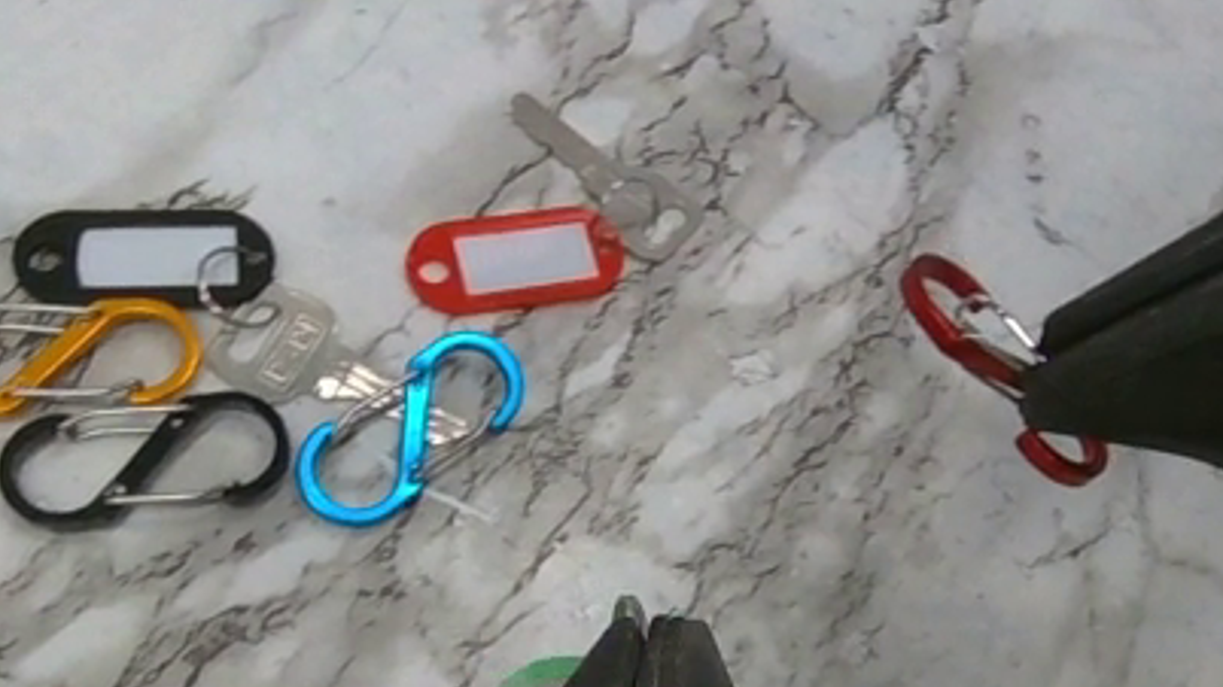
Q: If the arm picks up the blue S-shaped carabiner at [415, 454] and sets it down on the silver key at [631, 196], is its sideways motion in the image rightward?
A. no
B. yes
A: B
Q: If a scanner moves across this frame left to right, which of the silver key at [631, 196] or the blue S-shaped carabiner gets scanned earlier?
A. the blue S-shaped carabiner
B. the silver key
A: A
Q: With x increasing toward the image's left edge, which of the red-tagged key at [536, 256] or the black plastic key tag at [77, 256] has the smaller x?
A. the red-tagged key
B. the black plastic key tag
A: A
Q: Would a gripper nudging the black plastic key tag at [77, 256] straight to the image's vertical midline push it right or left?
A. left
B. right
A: B
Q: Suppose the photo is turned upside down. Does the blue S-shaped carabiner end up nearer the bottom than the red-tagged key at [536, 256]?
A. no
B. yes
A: A
